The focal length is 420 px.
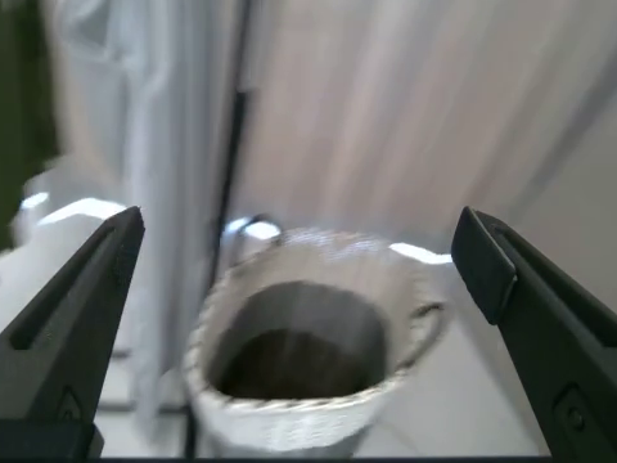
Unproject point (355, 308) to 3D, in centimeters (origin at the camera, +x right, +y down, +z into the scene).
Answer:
(10.7, 17.8, 98.0)

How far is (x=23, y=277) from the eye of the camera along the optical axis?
3.536ft

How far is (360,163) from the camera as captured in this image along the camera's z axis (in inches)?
56.53

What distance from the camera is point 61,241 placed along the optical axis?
1.214 meters

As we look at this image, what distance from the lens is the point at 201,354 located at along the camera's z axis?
62.0 centimetres

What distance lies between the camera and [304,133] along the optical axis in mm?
1339

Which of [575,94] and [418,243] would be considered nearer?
[575,94]

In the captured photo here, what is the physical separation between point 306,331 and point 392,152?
0.709m

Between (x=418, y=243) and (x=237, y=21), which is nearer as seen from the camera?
(x=237, y=21)

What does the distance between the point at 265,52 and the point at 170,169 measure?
76.8 cm

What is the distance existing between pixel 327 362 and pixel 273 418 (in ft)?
1.730

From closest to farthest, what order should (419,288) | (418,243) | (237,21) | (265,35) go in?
(237,21) < (419,288) < (265,35) < (418,243)

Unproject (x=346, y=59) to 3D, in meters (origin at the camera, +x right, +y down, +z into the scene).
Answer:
(0.107, -0.496, 1.208)

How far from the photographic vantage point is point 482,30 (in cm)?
121.6

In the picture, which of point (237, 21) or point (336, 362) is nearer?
point (237, 21)

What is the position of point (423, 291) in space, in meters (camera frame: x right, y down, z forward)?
(0.208, 0.109, 0.780)

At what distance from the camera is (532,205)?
1642 mm

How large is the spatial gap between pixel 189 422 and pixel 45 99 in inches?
28.35

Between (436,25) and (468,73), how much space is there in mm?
191

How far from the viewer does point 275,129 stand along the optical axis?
4.319 ft

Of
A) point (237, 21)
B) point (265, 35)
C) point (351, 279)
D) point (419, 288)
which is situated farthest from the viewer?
point (265, 35)

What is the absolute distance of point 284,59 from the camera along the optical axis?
3.883 ft

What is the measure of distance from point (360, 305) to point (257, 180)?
0.647 metres
